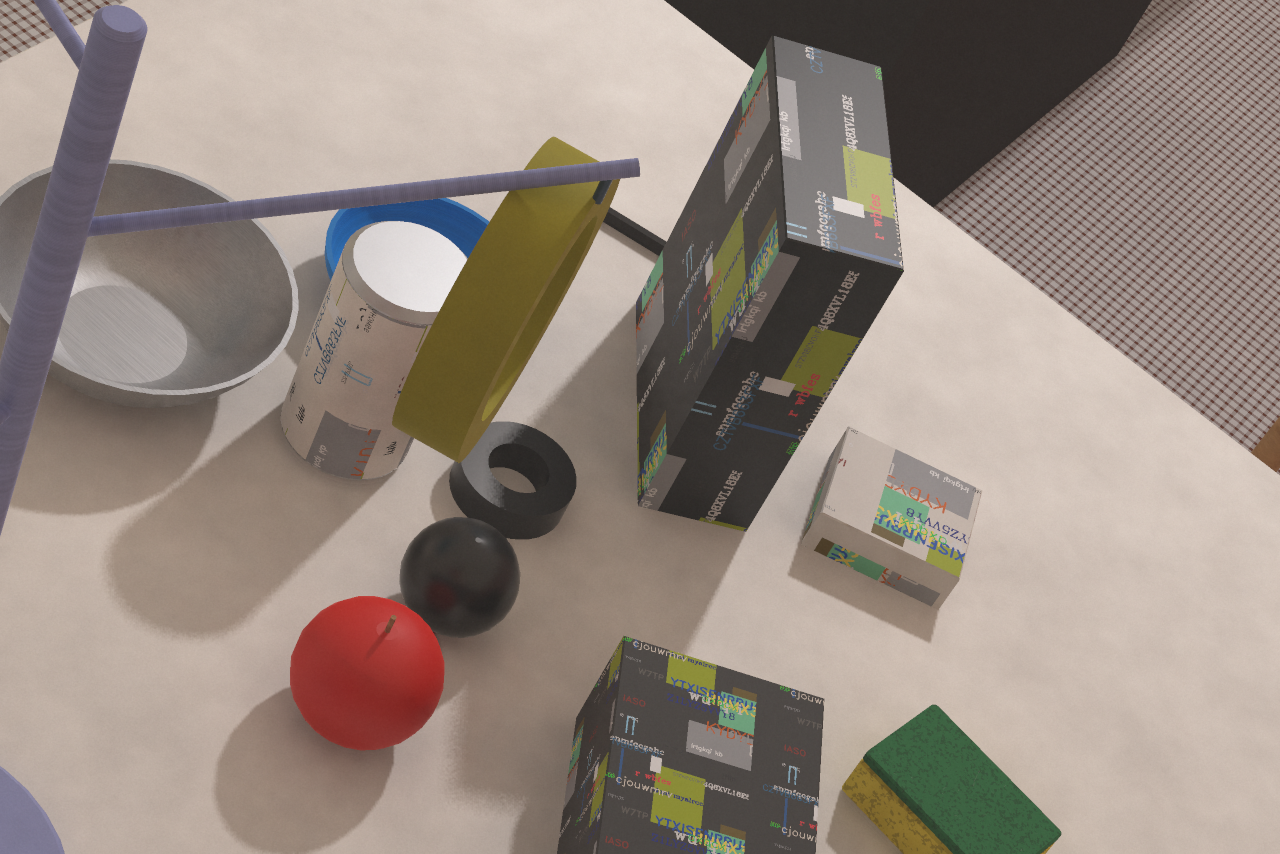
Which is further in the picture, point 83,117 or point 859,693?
point 859,693

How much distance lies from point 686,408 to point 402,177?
0.249 meters

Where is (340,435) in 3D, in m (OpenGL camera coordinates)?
(-0.144, -0.004, -1.261)

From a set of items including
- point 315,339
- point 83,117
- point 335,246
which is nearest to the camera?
point 83,117

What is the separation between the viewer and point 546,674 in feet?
4.106

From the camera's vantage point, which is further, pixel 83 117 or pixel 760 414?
pixel 760 414

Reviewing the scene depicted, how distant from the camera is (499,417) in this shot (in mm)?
1353

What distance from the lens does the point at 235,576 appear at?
122.4 cm

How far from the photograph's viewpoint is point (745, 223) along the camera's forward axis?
127.9 cm

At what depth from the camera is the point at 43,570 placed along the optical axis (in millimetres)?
1188

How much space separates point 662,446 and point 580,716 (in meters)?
0.163

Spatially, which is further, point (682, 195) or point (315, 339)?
point (682, 195)

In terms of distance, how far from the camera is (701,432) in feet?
4.282

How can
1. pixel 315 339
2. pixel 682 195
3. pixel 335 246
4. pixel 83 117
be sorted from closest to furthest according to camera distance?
pixel 83 117
pixel 315 339
pixel 335 246
pixel 682 195

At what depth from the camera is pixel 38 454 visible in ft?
4.037

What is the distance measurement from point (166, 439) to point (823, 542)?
0.342m

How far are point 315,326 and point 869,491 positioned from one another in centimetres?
31.2

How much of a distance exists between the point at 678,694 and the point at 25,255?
1.284 feet

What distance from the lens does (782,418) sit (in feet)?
4.259

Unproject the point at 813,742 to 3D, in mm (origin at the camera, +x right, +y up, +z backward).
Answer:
(79, -143, -1192)

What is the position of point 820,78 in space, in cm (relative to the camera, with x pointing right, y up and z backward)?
(8.9, 17.3, -130.2)

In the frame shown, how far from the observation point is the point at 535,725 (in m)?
1.229

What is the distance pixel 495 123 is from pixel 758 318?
31.9 cm
